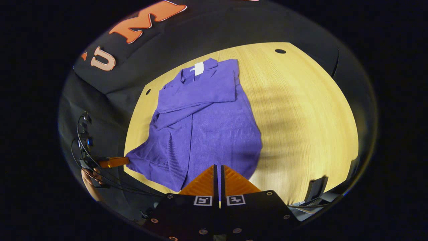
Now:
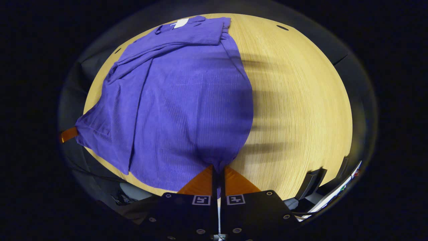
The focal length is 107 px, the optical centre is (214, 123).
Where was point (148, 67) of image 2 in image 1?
[191, 121]
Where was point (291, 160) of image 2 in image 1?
[293, 176]
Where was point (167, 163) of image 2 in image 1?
hidden
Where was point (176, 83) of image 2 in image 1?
[214, 136]
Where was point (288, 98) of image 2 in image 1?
[287, 135]
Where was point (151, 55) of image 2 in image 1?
[191, 112]
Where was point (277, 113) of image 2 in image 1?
[279, 148]
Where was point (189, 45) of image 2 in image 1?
[215, 102]
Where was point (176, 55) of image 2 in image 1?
[208, 112]
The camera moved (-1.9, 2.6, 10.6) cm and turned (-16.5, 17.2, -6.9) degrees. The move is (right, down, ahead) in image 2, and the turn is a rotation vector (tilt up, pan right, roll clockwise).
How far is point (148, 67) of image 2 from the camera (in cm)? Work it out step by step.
In image 1: (191, 121)
Lens distortion: too large to triangulate
Depth by eye ≈ 15.6 cm
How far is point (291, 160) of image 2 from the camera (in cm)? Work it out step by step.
In image 1: (293, 176)
Lens distortion: too large to triangulate
Depth by eye ≈ 12.3 cm
